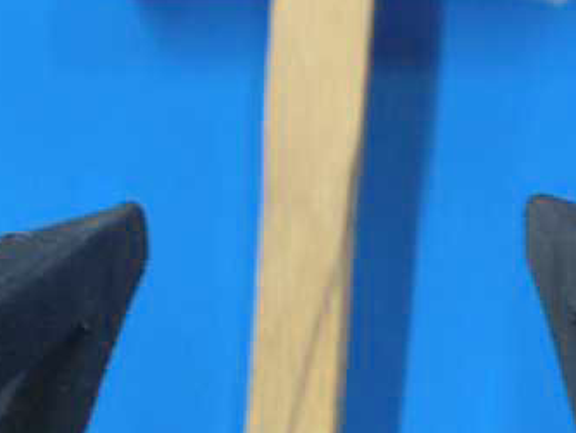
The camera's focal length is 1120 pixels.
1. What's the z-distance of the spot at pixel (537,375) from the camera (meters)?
The depth is 0.238 m.
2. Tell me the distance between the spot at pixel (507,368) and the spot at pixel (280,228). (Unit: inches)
~2.2 in
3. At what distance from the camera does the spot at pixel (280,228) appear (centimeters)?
The spot at pixel (280,228) sits about 24.0 cm away.
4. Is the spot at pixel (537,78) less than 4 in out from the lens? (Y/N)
N
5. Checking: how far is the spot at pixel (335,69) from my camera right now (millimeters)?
Approximately 244 mm.
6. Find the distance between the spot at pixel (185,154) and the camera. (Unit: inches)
The spot at pixel (185,154) sits about 10.4 in away.
